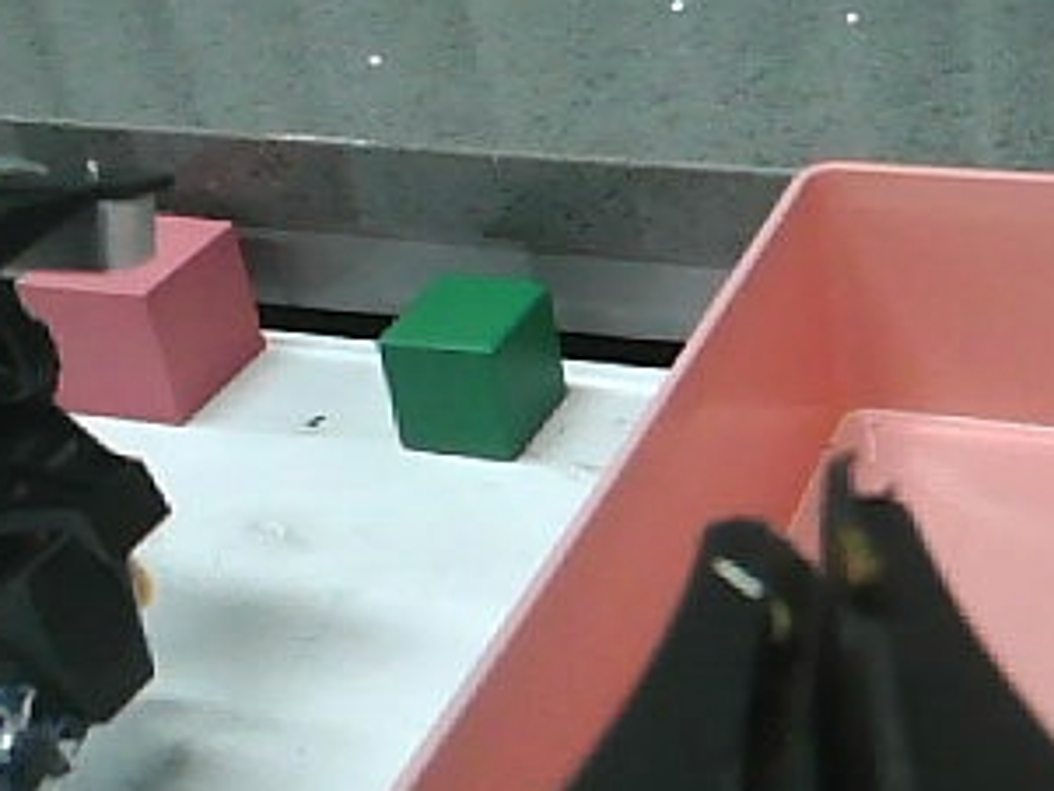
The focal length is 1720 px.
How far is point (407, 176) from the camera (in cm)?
68.4
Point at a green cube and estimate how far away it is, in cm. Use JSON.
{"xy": [477, 379], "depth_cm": 62.7}
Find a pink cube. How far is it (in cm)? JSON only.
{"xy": [155, 334], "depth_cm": 66.7}
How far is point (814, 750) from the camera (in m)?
0.10
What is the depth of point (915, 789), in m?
0.08
